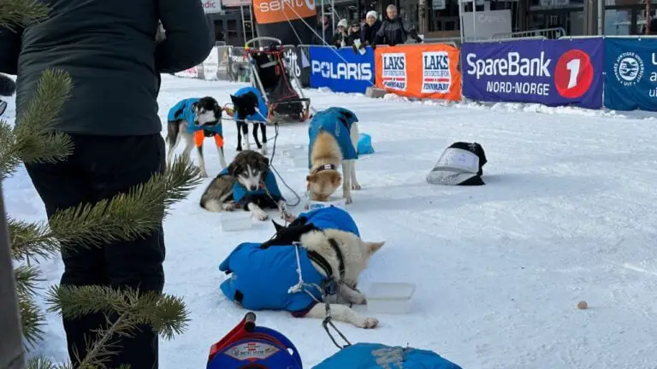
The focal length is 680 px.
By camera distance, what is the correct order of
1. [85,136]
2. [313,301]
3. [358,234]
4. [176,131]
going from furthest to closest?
[176,131], [358,234], [313,301], [85,136]

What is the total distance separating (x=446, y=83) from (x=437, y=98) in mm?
381

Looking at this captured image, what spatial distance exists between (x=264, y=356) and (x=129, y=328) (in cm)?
112

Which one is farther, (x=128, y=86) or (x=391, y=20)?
(x=391, y=20)

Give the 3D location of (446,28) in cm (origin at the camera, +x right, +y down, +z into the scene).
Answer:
(375, -494, 2162)

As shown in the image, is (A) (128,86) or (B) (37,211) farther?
(B) (37,211)

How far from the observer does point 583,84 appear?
401 inches

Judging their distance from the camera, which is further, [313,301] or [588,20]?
[588,20]

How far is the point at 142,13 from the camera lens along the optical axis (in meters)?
1.92

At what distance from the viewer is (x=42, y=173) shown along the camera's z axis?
1901 mm

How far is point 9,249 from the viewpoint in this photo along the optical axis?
1.97 feet

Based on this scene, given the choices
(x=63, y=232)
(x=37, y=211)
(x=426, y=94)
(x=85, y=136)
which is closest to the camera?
(x=63, y=232)

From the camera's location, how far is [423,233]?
4934 millimetres

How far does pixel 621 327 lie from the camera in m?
3.21

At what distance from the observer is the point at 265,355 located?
2.25 metres

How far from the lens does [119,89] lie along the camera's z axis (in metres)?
1.88

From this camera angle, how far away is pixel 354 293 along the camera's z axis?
356 centimetres

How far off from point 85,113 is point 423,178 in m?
5.20

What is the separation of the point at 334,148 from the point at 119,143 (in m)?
3.90

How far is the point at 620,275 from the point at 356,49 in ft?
38.2

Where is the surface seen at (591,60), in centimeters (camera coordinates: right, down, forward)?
(387, -183, 1006)

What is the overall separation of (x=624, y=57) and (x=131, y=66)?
914cm

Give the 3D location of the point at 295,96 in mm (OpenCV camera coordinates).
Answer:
(-529, -1423, 10992)
